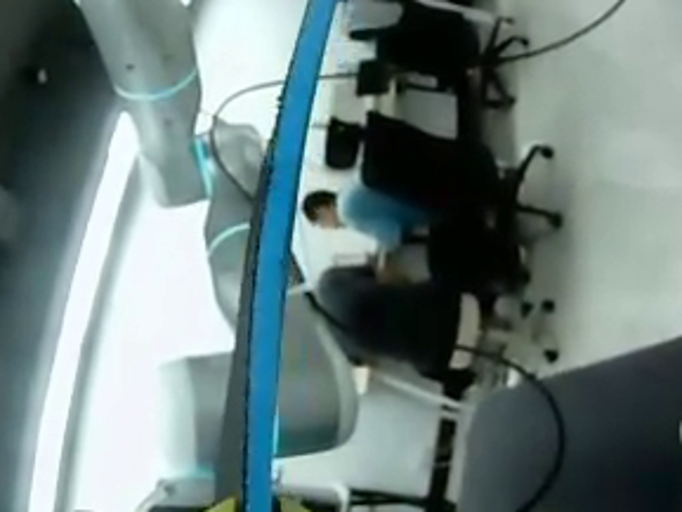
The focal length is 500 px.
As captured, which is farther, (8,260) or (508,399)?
(8,260)

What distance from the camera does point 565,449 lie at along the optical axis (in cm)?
48.7

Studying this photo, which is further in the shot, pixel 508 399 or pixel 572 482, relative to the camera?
pixel 508 399

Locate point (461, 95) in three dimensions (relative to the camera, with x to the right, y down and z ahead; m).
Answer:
(0.869, -1.134, 3.335)

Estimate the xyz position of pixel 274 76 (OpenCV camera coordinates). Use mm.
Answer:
(-483, -1437, 3775)

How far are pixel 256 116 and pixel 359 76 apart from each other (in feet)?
2.742

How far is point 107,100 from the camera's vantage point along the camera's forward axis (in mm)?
3238

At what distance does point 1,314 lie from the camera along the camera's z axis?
2678mm

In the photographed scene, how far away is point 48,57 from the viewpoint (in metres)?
3.207

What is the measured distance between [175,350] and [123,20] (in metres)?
2.907

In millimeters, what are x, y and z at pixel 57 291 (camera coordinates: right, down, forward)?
(-1719, 186, 2691)

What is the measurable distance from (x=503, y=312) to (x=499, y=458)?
1.803 metres

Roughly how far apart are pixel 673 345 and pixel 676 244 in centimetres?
123.1

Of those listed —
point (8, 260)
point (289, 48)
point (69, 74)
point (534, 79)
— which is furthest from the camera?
point (289, 48)

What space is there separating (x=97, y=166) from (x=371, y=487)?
271.2cm

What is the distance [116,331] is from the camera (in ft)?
10.010

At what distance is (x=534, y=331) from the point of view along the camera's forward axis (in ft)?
7.304

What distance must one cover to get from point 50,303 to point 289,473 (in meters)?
1.875

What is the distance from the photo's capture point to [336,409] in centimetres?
40.7

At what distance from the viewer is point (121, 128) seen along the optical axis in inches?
118.01

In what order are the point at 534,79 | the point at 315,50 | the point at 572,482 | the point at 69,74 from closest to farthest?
the point at 315,50
the point at 572,482
the point at 534,79
the point at 69,74

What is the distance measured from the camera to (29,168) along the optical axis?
117.30 inches

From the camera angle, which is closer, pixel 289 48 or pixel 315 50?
pixel 315 50
